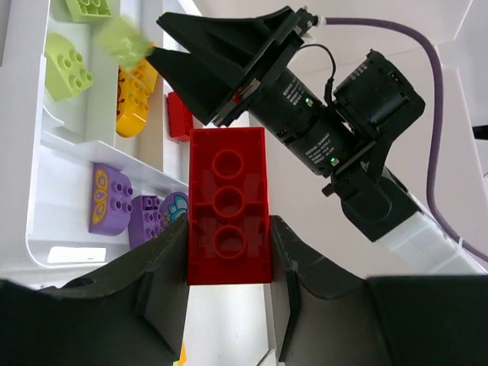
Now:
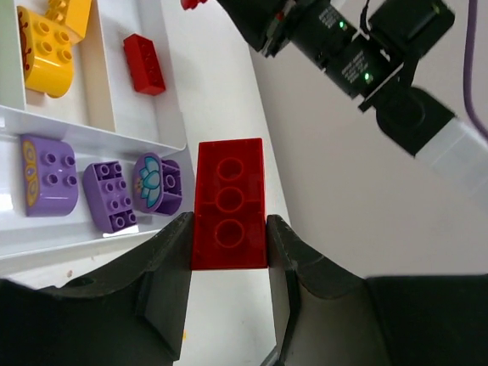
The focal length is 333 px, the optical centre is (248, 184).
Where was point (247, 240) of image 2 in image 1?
moved
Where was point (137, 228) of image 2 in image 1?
hidden
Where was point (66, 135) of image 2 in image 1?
[125, 168]
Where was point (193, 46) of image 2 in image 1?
hidden
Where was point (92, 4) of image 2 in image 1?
hidden
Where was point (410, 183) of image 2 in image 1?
[371, 250]
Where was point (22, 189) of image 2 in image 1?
[89, 209]
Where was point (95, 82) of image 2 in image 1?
[150, 127]
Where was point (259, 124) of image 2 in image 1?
hidden
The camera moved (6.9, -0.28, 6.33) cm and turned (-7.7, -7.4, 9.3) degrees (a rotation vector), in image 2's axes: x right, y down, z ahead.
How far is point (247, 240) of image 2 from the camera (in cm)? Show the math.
In image 1: it moved, so can't triangulate
Estimated depth ≈ 13.9 cm
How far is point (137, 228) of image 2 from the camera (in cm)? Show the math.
In image 1: hidden, so can't triangulate
Estimated depth ≈ 33.5 cm
